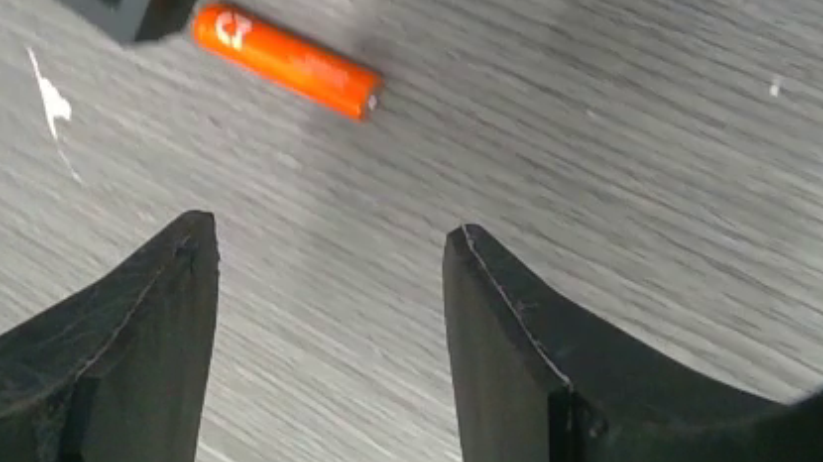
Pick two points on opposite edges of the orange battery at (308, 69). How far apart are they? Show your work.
Physical size ≈ 4.4 cm
Edge pixels: (196, 17), (378, 102)
Size in pixels = √((378 - 196)² + (102 - 17)²) = 201 px
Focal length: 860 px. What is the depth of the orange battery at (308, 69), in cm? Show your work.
Depth = focal length × physical size / size in pixels = 860 × 4.4 / 201 = 18.8 cm
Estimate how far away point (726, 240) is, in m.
0.16
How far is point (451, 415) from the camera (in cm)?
19.8
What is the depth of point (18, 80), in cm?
22.4
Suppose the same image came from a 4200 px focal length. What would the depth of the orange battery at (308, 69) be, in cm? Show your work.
Depth = focal length × physical size / size in pixels = 4200 × 4.4 / 201 = 91.9 cm
